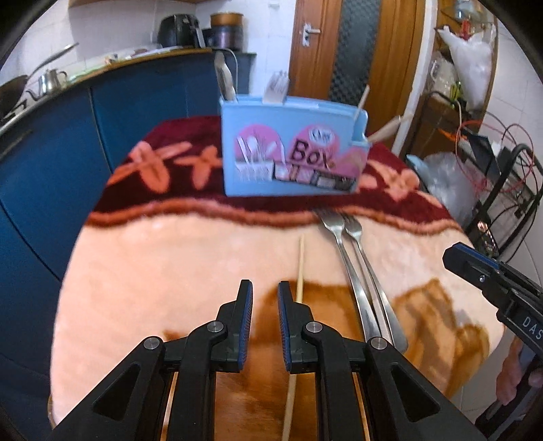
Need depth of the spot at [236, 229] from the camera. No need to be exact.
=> 0.21 m
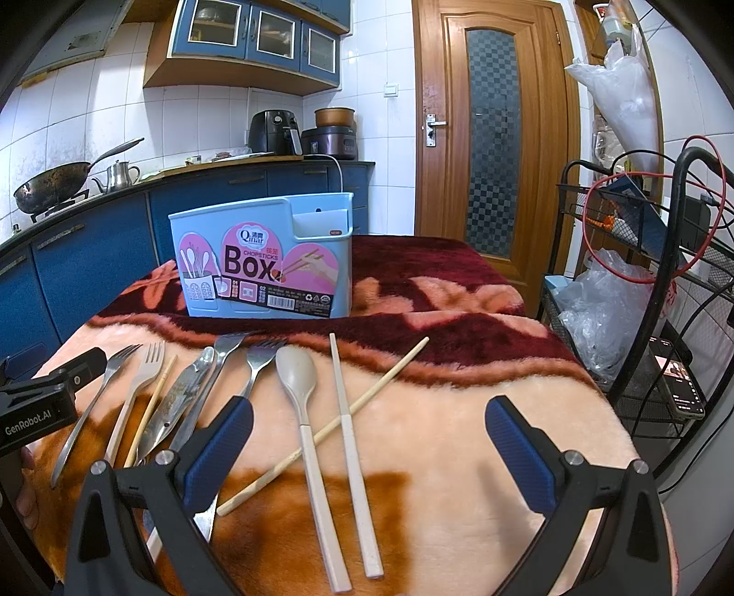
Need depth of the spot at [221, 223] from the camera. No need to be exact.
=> 0.22 m
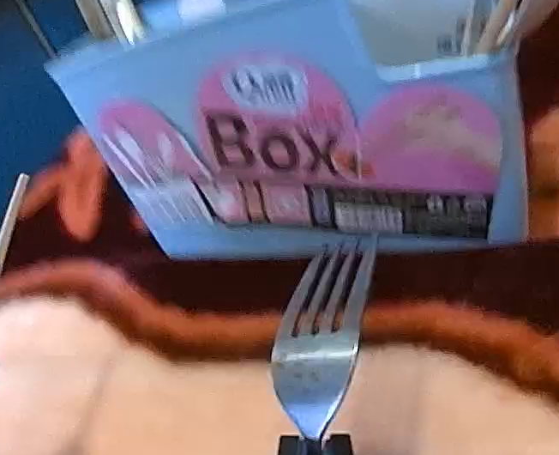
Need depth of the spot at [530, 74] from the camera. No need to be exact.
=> 0.27 m
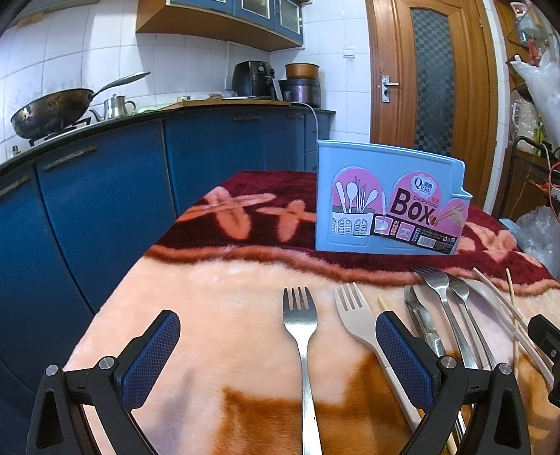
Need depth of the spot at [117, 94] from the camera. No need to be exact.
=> 0.74 m
